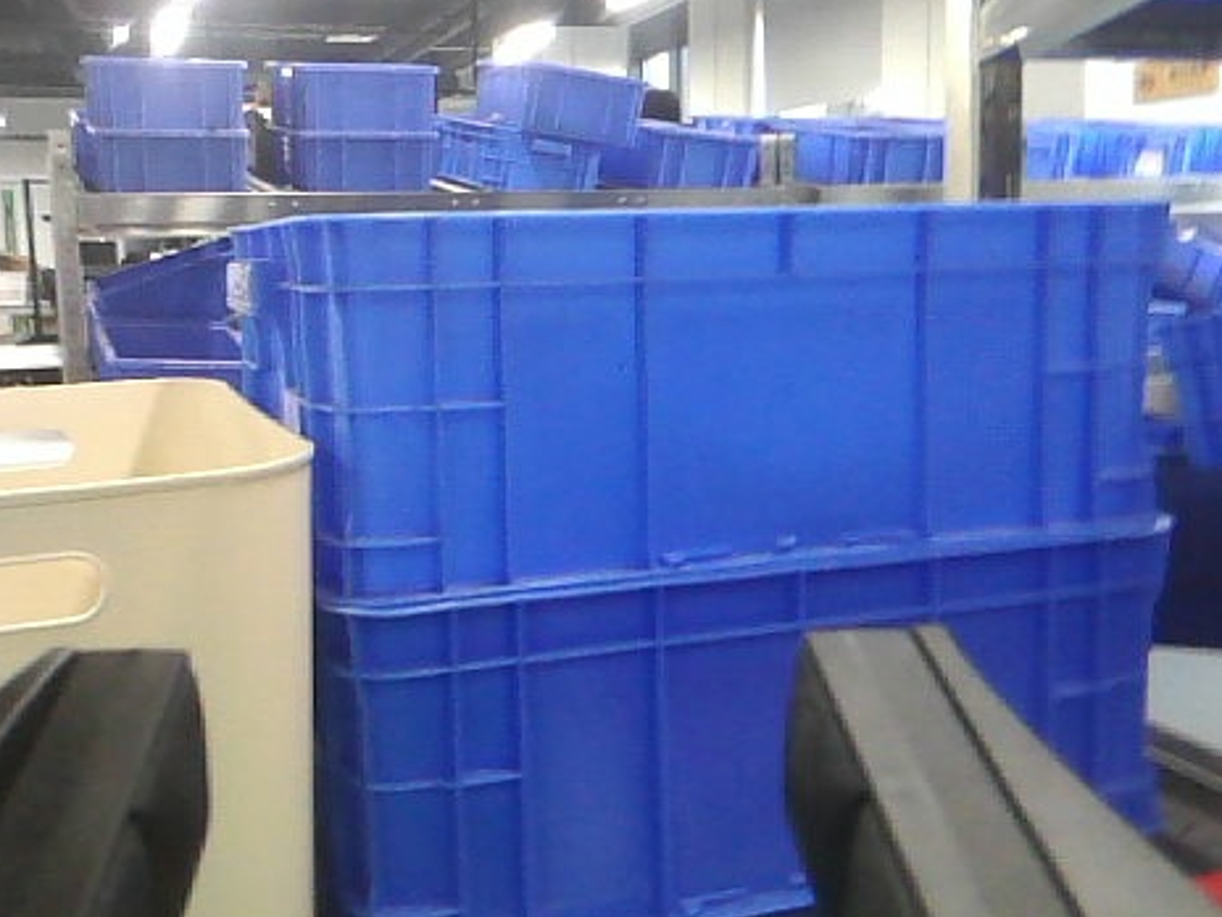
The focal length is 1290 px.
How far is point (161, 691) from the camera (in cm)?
10.7
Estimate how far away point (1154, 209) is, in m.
0.609
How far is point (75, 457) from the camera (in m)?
0.784
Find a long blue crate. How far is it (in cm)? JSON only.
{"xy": [554, 762], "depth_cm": 55.6}
